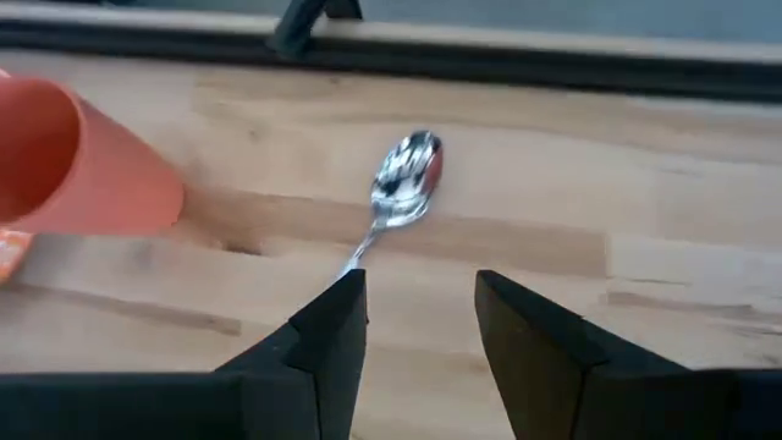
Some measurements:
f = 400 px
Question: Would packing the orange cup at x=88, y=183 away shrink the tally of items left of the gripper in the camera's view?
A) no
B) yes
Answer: B

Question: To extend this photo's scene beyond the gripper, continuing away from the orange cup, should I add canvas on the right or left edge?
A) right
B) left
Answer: A

